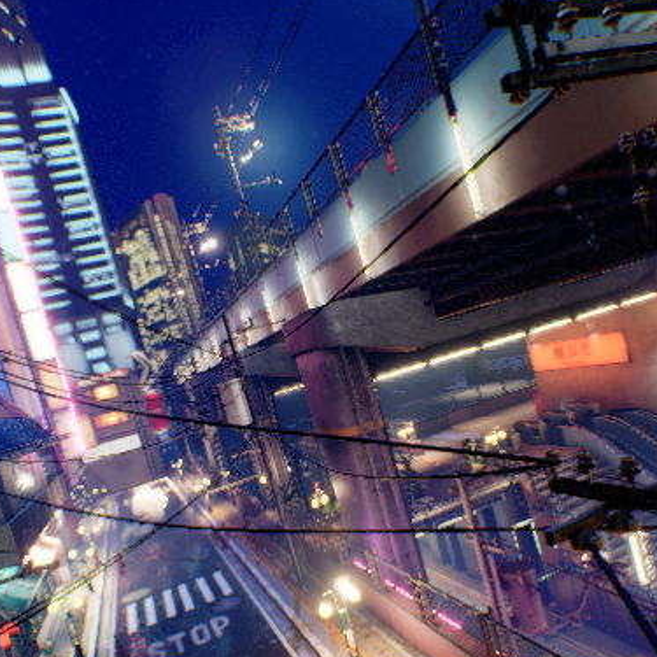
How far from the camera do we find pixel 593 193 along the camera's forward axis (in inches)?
489

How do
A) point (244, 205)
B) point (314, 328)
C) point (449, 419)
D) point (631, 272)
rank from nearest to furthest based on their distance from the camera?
point (314, 328) < point (631, 272) < point (244, 205) < point (449, 419)

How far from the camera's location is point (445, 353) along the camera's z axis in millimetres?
21417

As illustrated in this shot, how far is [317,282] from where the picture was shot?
19.7 metres

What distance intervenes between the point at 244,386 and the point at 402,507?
22.7 feet

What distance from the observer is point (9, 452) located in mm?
17885

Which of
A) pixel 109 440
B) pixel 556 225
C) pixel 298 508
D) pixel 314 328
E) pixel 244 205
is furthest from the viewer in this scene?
pixel 109 440

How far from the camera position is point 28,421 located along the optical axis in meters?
29.5

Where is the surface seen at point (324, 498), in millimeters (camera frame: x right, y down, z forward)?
(-170, 6976, 22034)

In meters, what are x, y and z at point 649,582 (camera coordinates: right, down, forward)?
(11.68, 9.38, 20.18)

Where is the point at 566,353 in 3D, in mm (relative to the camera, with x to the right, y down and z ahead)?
(13267, 1619, 32347)

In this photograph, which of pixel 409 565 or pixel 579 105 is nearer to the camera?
pixel 579 105

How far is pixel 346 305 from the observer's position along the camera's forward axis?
61.3 feet

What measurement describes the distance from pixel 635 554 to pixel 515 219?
13547 millimetres

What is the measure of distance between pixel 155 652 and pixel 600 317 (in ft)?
85.6

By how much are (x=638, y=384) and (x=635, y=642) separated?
12.7 m

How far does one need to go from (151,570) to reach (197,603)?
7068 millimetres

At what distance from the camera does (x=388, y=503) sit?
18.8 metres

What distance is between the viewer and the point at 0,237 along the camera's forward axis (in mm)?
37510

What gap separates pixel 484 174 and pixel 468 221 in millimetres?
1004

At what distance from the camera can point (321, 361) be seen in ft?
62.4

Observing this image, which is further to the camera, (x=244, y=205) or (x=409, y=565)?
(x=244, y=205)

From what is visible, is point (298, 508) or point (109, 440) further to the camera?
point (109, 440)
